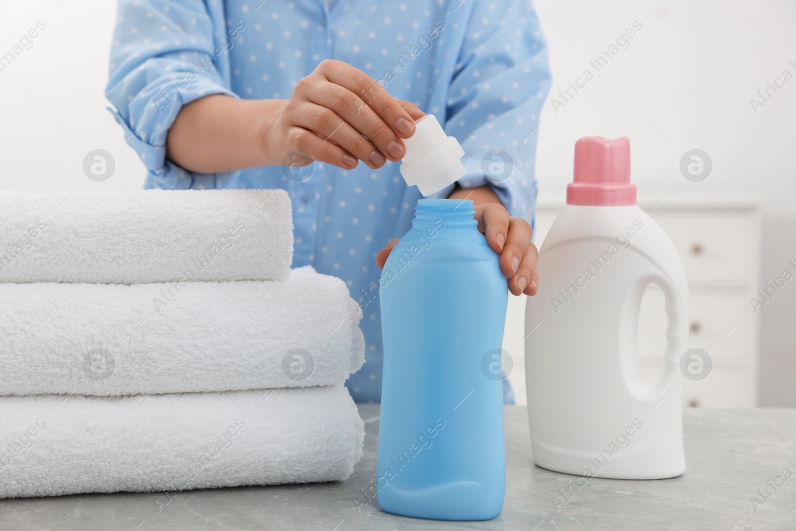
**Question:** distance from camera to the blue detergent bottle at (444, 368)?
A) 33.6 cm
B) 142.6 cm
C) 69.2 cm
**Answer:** C) 69.2 cm

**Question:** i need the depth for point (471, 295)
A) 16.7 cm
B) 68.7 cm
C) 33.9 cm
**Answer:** B) 68.7 cm

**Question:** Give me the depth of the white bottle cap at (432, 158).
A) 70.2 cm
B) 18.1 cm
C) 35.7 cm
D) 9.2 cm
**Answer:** A) 70.2 cm

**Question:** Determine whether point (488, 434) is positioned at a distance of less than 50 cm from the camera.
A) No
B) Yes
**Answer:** A) No

